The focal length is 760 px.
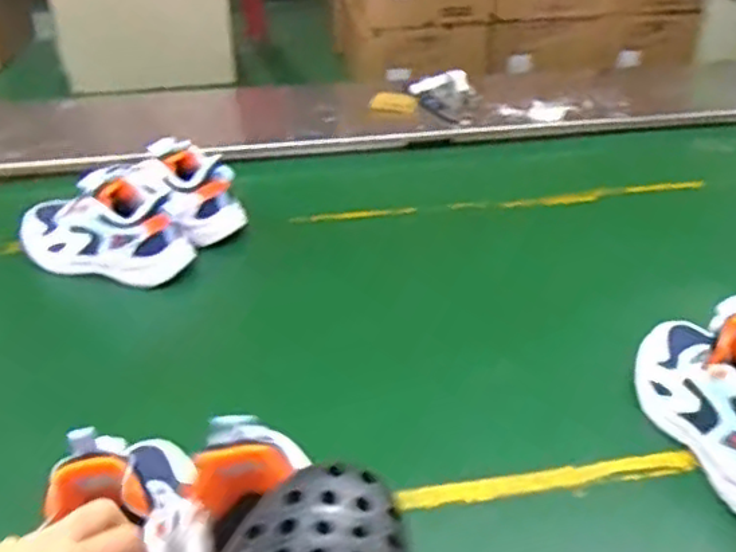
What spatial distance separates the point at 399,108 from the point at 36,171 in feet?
1.705

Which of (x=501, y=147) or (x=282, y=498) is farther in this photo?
(x=501, y=147)

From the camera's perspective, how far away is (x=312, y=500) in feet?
0.988

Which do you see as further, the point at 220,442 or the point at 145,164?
the point at 145,164

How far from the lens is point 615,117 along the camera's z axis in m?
1.147

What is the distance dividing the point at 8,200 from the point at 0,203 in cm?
1.4

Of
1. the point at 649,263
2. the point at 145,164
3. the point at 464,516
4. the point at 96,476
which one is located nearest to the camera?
the point at 96,476

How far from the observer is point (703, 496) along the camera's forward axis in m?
0.590

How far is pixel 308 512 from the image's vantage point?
0.972 ft

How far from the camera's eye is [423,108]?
1169 millimetres

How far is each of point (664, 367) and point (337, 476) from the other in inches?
17.25

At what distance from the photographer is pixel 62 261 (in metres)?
0.877

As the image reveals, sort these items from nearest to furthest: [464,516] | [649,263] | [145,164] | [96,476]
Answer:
[96,476] < [464,516] < [145,164] < [649,263]

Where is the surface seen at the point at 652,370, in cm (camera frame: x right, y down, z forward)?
(25.0, 8.3, 66.0)

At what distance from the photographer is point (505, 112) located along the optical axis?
3.827 feet

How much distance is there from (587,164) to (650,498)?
638 mm

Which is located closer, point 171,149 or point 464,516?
point 464,516

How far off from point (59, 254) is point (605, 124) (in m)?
0.784

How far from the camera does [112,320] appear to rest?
0.844 metres

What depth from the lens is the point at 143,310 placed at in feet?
2.783

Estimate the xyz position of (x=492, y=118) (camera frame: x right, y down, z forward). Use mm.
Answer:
(191, -242, 1165)

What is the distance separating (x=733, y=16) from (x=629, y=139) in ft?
1.984

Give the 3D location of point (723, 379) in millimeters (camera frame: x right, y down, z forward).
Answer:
(272, 79, 572)
